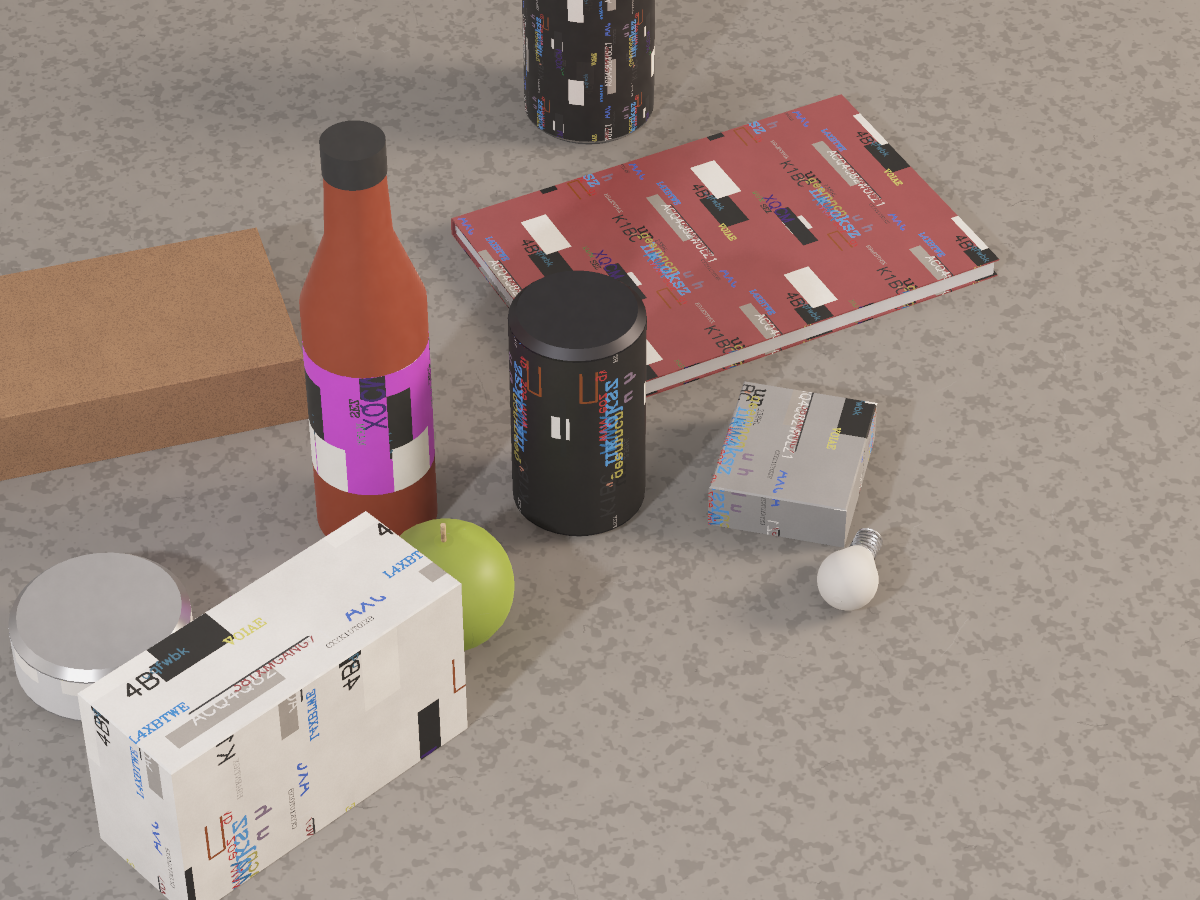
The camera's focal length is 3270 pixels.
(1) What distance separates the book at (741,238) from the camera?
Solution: ~1.77 metres.
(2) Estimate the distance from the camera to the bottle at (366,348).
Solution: ~1.51 metres.
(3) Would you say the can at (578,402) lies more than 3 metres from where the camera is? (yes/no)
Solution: No.
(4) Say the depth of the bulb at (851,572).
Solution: ~1.56 metres.
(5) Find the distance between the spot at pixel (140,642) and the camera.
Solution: ~1.51 metres.
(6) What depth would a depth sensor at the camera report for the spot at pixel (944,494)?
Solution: ~1.64 metres.
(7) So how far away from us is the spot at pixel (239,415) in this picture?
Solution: ~1.66 metres.
